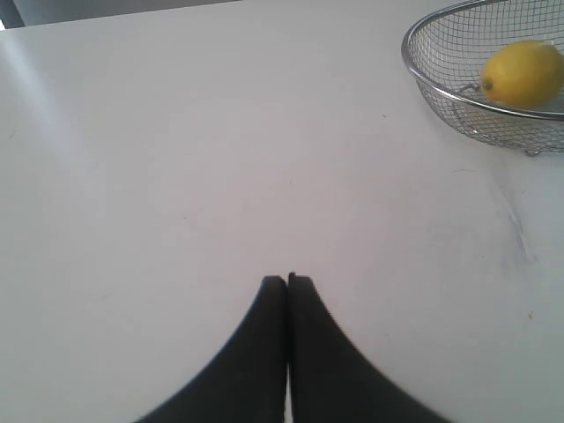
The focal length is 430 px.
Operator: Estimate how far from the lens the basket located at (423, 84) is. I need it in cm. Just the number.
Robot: 33.3
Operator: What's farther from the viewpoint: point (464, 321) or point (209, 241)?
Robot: point (209, 241)
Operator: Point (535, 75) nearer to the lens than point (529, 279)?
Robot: No
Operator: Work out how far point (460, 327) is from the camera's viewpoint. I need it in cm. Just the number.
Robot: 24.4
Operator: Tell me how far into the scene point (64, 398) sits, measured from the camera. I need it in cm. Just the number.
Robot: 23.1
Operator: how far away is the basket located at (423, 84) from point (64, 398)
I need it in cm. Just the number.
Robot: 31.1
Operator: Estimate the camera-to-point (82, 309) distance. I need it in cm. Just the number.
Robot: 27.3
